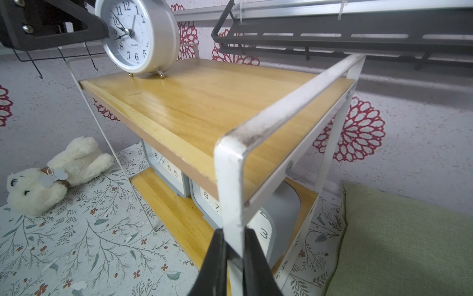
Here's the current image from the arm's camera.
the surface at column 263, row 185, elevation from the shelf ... 0.0 cm
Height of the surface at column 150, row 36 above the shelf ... 4.7 cm
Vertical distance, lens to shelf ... 5.7 cm
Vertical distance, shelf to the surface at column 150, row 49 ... 3.5 cm
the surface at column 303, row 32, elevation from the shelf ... 3.7 cm
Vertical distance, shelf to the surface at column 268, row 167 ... 0.0 cm
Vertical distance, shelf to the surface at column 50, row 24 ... 5.8 cm
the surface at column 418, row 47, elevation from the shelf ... 2.9 cm
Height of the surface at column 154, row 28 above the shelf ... 5.3 cm
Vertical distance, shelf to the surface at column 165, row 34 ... 4.7 cm
